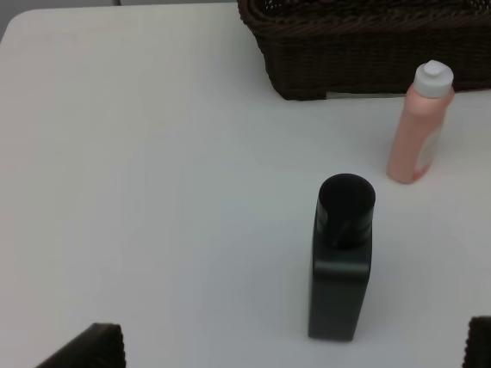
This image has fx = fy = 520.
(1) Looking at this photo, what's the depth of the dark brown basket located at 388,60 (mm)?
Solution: It's roughly 489 mm from the lens.
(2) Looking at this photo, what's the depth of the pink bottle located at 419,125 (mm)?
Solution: It's roughly 403 mm from the lens.
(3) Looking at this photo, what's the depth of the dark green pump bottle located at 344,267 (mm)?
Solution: It's roughly 293 mm from the lens.
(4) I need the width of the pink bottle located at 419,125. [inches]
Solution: Best guess: 1.3 in.
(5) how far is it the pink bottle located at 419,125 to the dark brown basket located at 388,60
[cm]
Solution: About 11.4 cm, straight-line.
